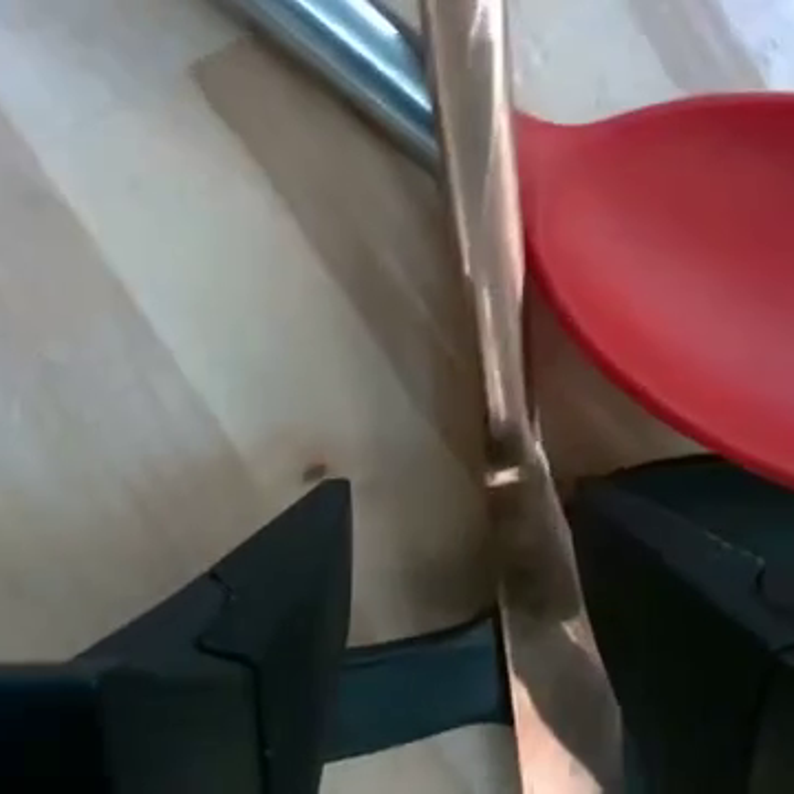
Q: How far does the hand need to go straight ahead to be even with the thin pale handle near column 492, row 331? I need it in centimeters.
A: Around 1.6 cm forward.
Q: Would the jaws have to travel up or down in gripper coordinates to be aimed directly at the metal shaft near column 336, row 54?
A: Shift up.
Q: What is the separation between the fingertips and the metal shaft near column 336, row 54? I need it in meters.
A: It's 0.085 m.
